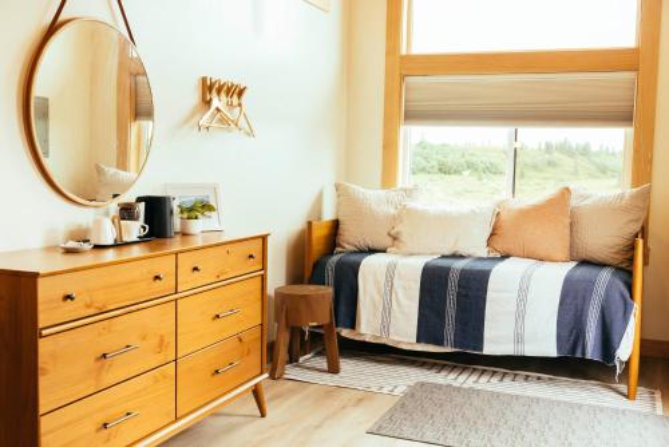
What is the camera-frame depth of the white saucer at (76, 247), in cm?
241.0
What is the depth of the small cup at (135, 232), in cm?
269.7
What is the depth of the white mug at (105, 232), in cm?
255.3
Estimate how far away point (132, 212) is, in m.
2.725
